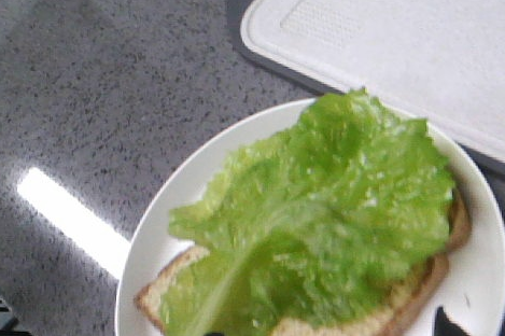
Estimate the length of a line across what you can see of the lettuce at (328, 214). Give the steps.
Physical span ~ 13.7 cm
Edge pixels: (163, 319), (435, 148)
Span in pixels = sqrt((435 - 163)**2 + (319 - 148)**2) = 321 px
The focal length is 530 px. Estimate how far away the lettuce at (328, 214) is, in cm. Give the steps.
Distance from the camera = focal length * physical span / span in pixels = 530 * 13.7 / 321 = 22.6 cm
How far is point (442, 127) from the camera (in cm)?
25.8
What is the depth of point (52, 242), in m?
0.318
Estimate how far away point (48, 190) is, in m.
0.337
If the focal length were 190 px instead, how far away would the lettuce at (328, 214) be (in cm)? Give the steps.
Distance from the camera = focal length * physical span / span in pixels = 190 * 13.7 / 321 = 8.1 cm
